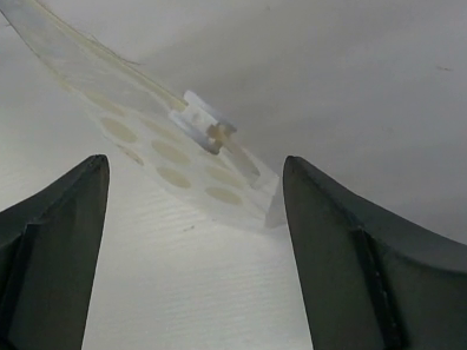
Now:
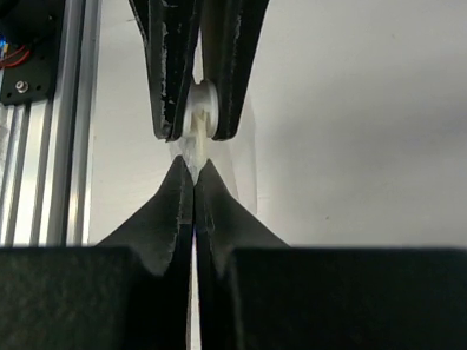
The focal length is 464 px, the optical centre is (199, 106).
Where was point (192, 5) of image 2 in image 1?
moved
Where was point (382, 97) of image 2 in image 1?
[255, 80]
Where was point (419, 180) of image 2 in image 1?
hidden
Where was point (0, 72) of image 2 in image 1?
out of view
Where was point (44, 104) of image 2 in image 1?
out of view
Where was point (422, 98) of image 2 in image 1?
[297, 77]
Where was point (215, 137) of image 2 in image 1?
moved
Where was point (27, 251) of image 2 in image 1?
on the gripper
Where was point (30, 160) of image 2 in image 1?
out of view
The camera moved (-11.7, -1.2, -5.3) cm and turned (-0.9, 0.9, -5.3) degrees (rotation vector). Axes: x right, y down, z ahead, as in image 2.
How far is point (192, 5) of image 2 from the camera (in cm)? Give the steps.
Same point in image 1: it moved, so can't triangulate
Depth ≈ 10.2 cm
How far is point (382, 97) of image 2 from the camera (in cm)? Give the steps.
Same point in image 1: (255, 80)
Lens distortion: small
Without the rotation = (255, 80) rotated by (0.9, -0.9, 5.3) degrees = (250, 78)
Parallax in x = 250 - 382 = -132 px
Pixels from centre = 250 - 199 = 51 px
Depth = (focal length * move right - pixels from centre * move ahead) / parallax = (464 * (-11.7) - 51 * (-5.3)) / (-132) = (-5428.8 - (-270.3)) / (-132) = -5158.5 / (-132) = 39.1 cm
